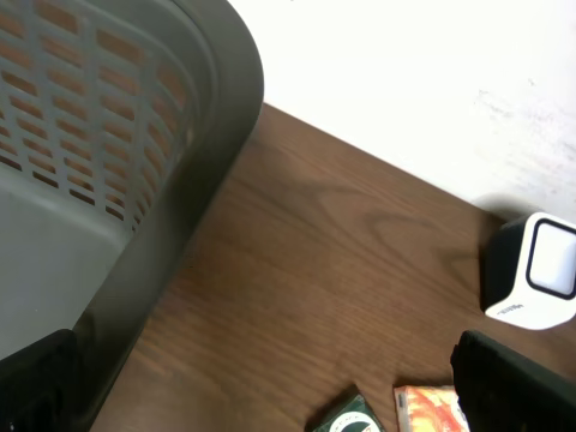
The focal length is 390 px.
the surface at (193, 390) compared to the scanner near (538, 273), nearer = The surface at (193, 390)
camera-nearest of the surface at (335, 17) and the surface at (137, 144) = The surface at (137, 144)
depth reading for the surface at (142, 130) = 24 centimetres
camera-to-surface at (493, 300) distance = 48 centimetres
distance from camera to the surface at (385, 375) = 42 centimetres
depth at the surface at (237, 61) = 16 centimetres
